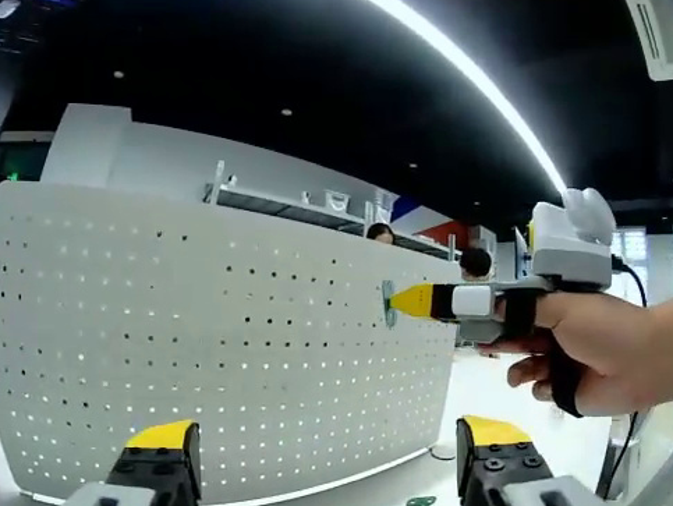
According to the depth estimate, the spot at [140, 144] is 2.270 m from the camera.
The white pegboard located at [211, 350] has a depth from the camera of 0.272 m.
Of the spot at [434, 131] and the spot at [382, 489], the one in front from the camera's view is the spot at [382, 489].
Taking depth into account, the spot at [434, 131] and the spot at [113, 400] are 3.136 m apart.
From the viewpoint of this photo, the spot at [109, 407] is 0.200 m away.
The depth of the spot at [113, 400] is 0.204 m.
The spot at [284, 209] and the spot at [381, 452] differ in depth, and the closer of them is the spot at [381, 452].
